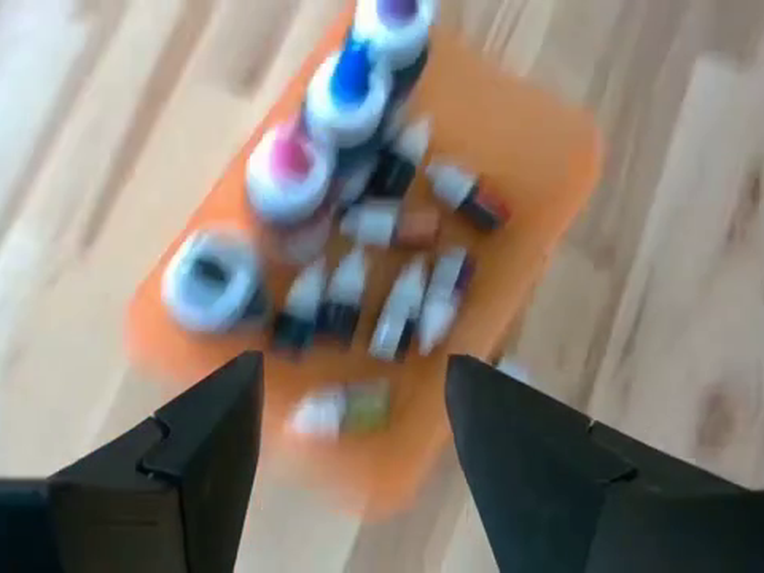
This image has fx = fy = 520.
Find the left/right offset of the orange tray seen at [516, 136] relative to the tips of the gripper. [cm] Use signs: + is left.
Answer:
-9.9
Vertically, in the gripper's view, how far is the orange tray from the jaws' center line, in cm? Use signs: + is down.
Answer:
-3.9
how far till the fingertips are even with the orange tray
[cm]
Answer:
19.8
